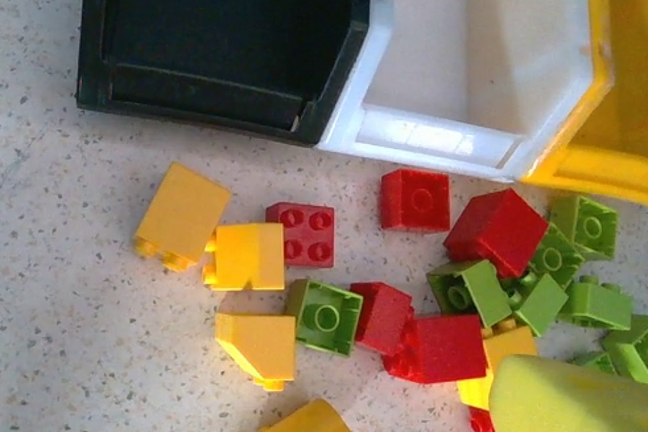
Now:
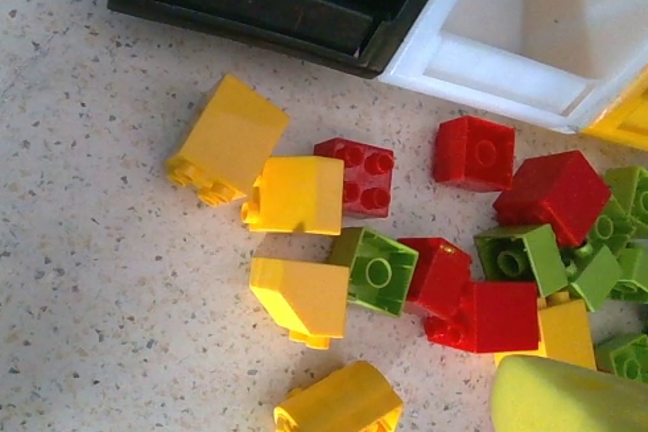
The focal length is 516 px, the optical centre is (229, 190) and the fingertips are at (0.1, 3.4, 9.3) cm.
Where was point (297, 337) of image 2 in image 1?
[257, 381]
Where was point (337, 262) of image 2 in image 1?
[288, 311]
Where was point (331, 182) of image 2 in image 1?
[272, 244]
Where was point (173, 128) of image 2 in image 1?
[138, 207]
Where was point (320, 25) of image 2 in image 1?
[257, 108]
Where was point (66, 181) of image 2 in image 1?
[49, 262]
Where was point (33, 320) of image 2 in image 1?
[28, 382]
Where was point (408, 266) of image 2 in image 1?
[354, 309]
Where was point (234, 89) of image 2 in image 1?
[180, 173]
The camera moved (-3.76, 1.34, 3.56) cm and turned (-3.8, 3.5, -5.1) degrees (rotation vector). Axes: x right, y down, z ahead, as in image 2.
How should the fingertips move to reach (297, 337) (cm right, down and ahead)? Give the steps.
In image 1: (257, 381)
Lens distortion: small
With the camera's turn undone = (257, 381) rotated by (3.8, -3.5, 5.1) degrees = (210, 343)
Disparity in x = 210 - 297 = -87 px
Pixels from centre = 210 - 229 = -19 px
Depth = (focal length * move right - pixels from centre * move ahead) / disparity = (516 * (-3.76) - (-19) * 3.56) / (-87) = (-1940.16 - (-67.64)) / (-87) = -1872.52 / (-87) = 21.5 cm
Right of the camera = (x - centre x) * depth / focal length = (297 - 229) * 21.5 / 516 = 2.8 cm
Down from the camera = (y - centre y) * depth / focal length = (337 - 190) * 21.5 / 516 = 6.1 cm
Offset = (right, down, depth) - fingertips = (2.8, 6.1, 21.5) - (0.1, 3.4, 9.3) = (2.7, 2.7, 12.2) cm
Between the fingers? no
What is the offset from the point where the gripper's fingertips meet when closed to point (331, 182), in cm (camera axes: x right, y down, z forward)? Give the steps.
In image 1: (272, 244)
Lens distortion: small
With the camera's turn undone = (272, 244) rotated by (3.8, -3.5, 5.1) degrees = (237, 212)
Disparity in x = 237 - 331 = -94 px
Pixels from centre = 237 - 229 = 8 px
Depth = (focal length * move right - pixels from centre * move ahead) / disparity = (516 * (-3.76) - 8 * 3.56) / (-94) = (-1940.16 - 28.48) / (-94) = -1968.64 / (-94) = 20.9 cm
Right of the camera = (x - centre x) * depth / focal length = (331 - 229) * 20.9 / 516 = 4.1 cm
Down from the camera = (y - centre y) * depth / focal length = (182 - 190) * 20.9 / 516 = -0.3 cm
Offset = (right, down, depth) - fingertips = (4.1, -0.3, 20.9) - (0.1, 3.4, 9.3) = (4.0, -3.7, 11.6) cm
Between the fingers? no
